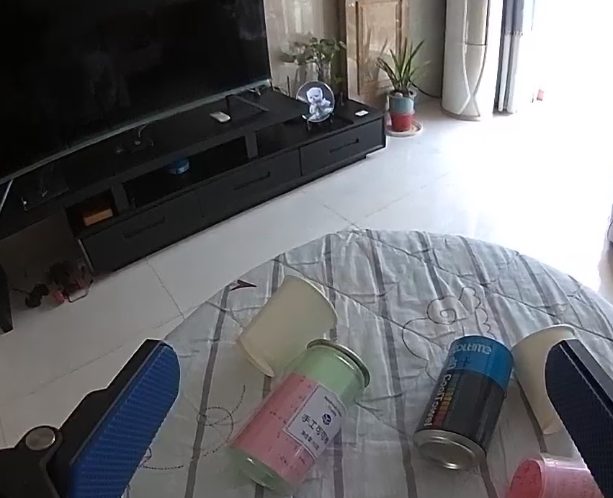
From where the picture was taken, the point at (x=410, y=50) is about 2.58 m away.
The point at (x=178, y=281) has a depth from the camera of 1.66 m.
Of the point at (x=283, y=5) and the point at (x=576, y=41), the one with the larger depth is the point at (x=576, y=41).
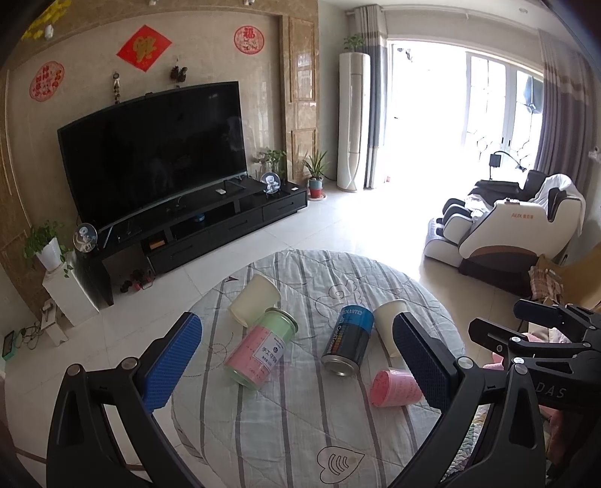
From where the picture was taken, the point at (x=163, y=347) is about 0.08 m away.
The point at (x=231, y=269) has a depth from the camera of 1.65 m.
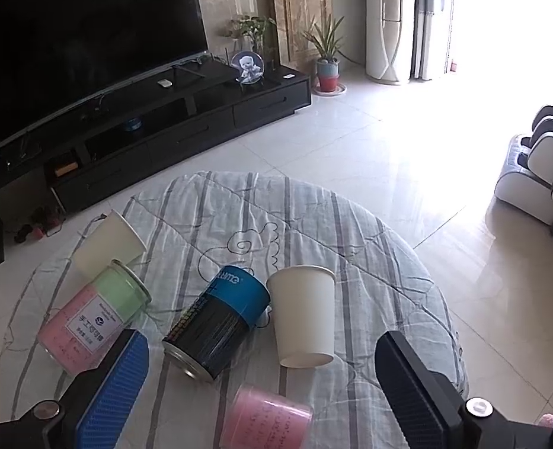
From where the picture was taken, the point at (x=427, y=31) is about 2.35 m away.
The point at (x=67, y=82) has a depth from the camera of 1.50 m.
